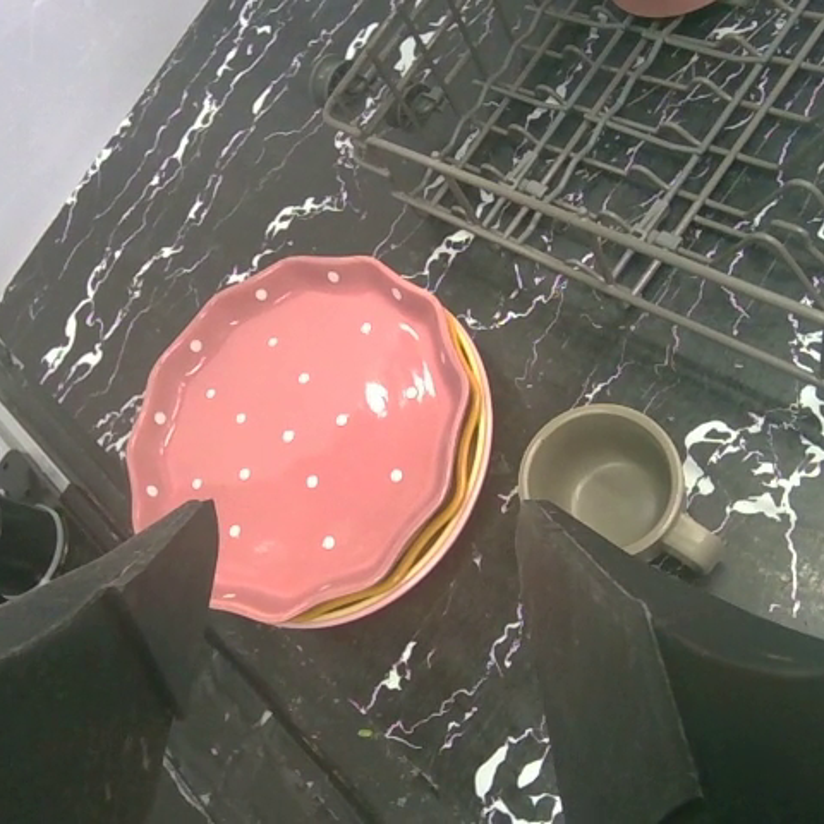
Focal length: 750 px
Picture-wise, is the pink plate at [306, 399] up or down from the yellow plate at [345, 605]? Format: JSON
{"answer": "up"}
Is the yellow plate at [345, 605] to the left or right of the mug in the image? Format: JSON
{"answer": "left"}
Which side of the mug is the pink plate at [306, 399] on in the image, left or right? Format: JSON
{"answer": "left"}
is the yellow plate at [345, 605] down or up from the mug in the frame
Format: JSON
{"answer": "down"}
